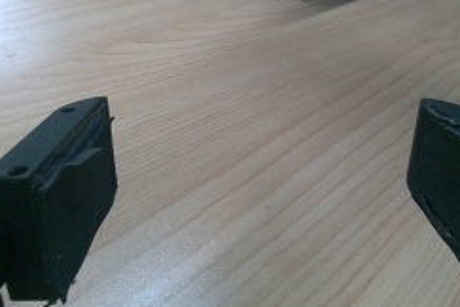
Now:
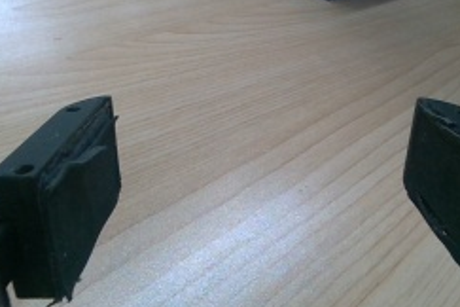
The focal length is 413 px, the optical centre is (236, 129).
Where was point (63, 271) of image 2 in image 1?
on the gripper
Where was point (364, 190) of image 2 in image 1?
[335, 202]
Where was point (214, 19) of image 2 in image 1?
[180, 26]
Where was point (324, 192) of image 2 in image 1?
[292, 207]
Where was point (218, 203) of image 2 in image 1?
[179, 226]
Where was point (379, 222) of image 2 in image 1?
[350, 236]
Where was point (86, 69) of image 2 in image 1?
[40, 87]
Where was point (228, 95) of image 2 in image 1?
[192, 107]
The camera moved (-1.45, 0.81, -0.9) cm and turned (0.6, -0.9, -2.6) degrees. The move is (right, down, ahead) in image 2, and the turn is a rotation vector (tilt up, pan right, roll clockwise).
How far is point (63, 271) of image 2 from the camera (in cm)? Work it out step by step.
In image 1: it moves with the camera, so can't triangulate
Estimated depth: about 7.7 cm
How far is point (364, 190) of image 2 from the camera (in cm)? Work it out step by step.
In image 1: (335, 202)
Lens distortion: small
With the camera's turn undone = (335, 202) rotated by (-0.6, 0.9, 2.6) degrees = (339, 211)
Parallax in x = 339 - 364 = -25 px
Pixels from centre = 339 - 236 = 103 px
Depth = (focal length * move right - pixels from centre * move ahead) / parallax = (413 * (-1.45) - 103 * (-0.9)) / (-25) = (-598.85 - (-92.7)) / (-25) = -506.15 / (-25) = 20.2 cm
